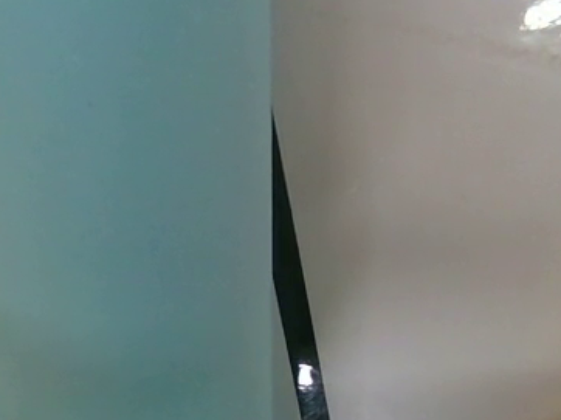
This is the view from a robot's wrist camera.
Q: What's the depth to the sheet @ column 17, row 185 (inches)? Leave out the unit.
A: 2.8
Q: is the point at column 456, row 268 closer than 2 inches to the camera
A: nope
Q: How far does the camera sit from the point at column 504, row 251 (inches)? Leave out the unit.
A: 2.8
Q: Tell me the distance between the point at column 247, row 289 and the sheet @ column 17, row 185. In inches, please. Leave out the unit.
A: 1.2
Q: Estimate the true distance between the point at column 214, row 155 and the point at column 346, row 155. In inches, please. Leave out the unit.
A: 0.6
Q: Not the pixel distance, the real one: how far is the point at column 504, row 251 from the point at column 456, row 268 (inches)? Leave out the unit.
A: 0.2
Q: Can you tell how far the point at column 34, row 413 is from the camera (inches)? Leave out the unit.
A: 3.2
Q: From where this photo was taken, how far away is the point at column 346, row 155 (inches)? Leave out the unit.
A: 2.7
